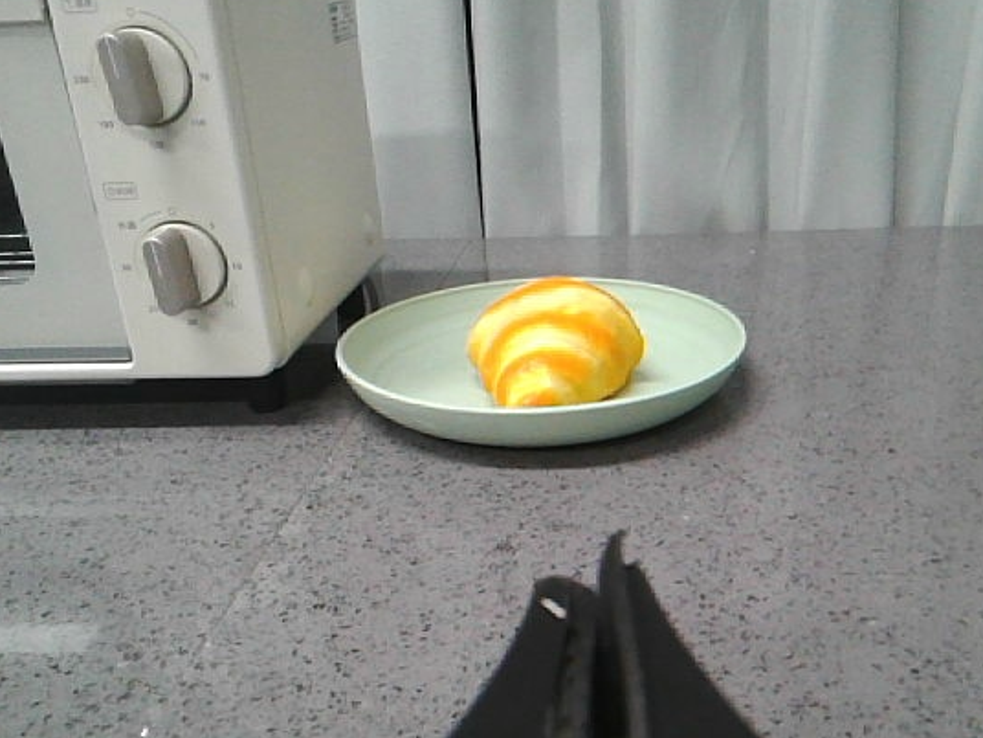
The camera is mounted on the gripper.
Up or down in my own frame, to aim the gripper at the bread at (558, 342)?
Down

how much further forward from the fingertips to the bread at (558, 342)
10.9in

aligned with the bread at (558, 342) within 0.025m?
No

